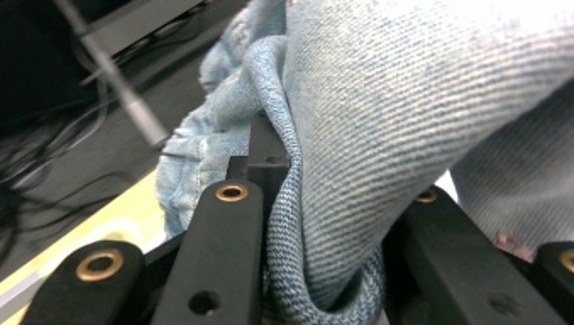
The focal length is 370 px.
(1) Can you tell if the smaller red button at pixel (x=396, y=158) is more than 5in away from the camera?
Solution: Not in view.
